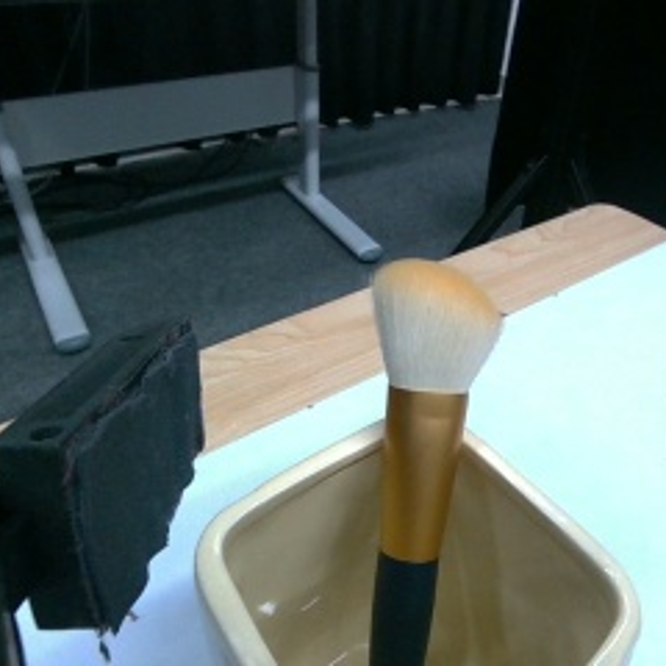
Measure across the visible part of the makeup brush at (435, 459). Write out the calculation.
True size ≈ 9.0 cm
Opposite edges: (434, 604), (437, 265)
Size in the image = √((437 - 434)² + (604 - 265)²) = 339 px
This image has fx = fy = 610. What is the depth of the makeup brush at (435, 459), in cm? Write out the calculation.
Depth = focal length · true size / size in the image = 610 · 9.0 / 339 = 16.2 cm
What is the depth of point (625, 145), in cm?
122.6
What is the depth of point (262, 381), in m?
0.37
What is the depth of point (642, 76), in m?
1.15
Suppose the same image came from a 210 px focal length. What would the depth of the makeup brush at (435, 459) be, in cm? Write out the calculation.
Depth = focal length · true size / size in the image = 210 · 9.0 / 339 = 5.6 cm
